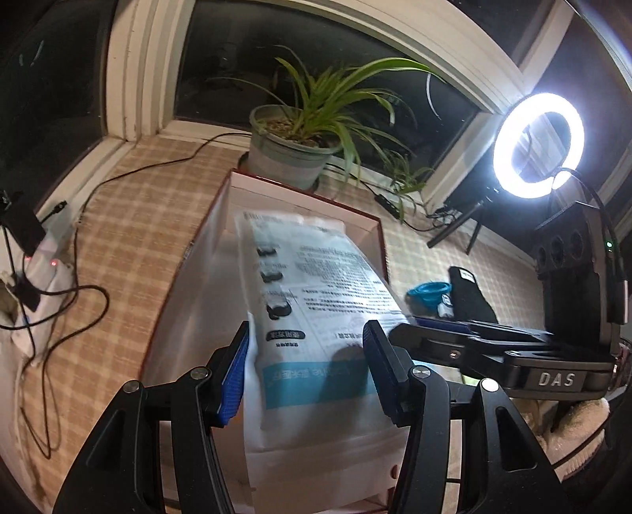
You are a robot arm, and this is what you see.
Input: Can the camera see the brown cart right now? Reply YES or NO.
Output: NO
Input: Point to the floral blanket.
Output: I can't tell, because I don't see any floral blanket.
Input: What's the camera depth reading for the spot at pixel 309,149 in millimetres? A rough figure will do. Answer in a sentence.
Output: From the lens, the spot at pixel 309,149 is about 301 millimetres away.
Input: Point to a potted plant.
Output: 292,154
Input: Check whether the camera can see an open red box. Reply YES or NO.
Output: YES
